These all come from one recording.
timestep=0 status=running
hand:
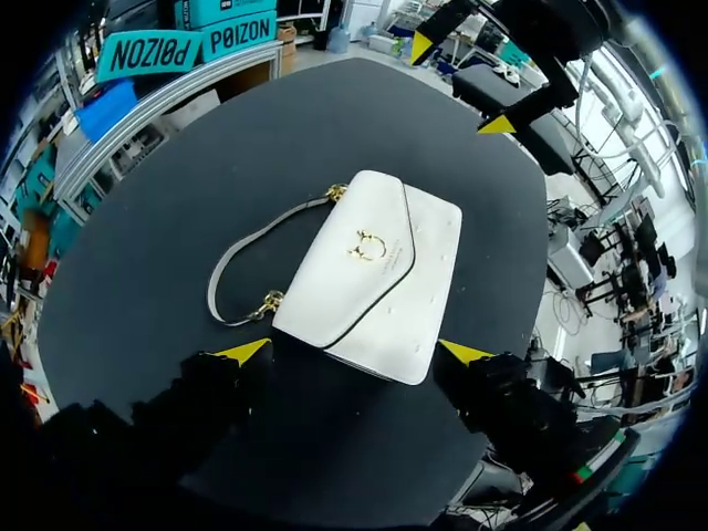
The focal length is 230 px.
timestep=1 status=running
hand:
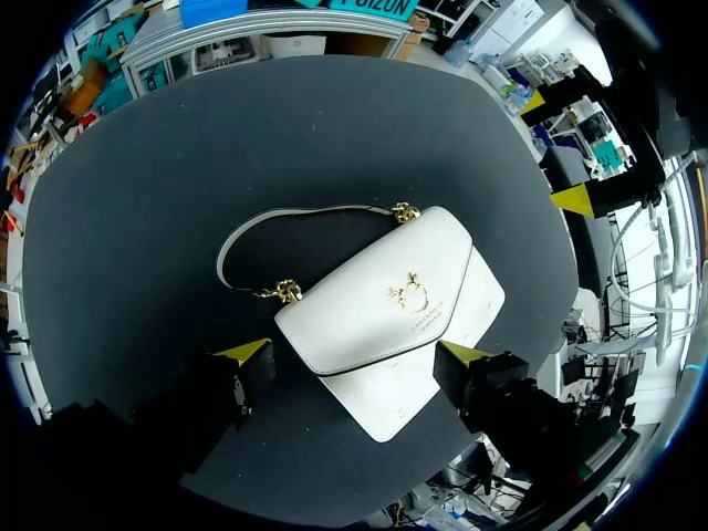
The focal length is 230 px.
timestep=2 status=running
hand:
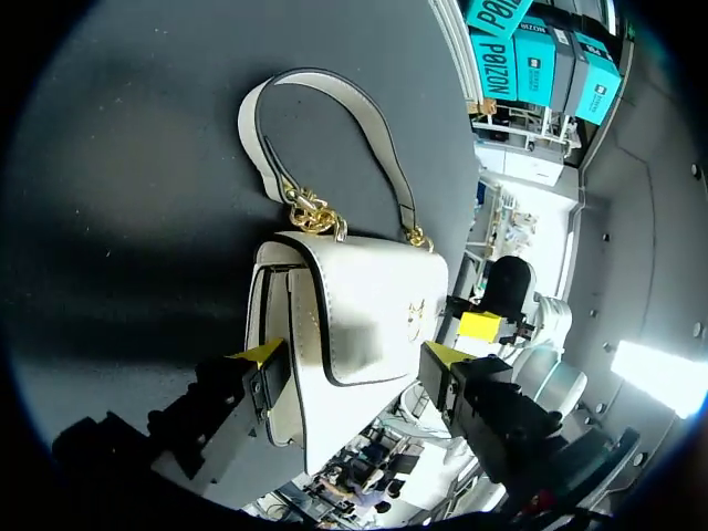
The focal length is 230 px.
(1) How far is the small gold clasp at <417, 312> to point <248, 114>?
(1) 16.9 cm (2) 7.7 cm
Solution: 1
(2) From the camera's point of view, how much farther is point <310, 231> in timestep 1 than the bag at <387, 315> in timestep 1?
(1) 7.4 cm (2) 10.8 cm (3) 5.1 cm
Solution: 3
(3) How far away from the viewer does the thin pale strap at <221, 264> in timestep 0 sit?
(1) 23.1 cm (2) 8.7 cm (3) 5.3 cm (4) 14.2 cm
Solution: 1
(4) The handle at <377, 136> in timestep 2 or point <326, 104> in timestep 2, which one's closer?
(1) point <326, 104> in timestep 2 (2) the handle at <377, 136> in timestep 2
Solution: 1
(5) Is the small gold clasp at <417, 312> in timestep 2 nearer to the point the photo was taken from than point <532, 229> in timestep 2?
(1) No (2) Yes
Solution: 2
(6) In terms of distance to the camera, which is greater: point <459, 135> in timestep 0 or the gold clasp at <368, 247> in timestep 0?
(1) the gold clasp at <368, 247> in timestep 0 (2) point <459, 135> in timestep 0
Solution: 2
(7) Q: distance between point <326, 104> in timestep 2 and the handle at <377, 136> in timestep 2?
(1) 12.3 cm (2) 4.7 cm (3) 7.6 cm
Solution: 2
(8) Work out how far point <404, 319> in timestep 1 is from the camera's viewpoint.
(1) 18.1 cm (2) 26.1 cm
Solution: 1
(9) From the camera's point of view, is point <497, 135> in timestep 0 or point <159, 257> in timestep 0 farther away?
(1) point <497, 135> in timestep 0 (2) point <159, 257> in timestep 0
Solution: 1
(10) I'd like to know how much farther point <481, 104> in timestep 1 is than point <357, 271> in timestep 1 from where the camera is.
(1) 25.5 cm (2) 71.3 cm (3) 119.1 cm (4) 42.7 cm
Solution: 1
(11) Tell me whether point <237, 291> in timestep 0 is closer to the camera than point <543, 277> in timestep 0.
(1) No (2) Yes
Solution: 2
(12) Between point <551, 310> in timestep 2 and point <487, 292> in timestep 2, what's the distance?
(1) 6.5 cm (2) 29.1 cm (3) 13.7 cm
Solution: 3
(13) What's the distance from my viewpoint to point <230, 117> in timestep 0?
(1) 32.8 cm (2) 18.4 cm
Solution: 1
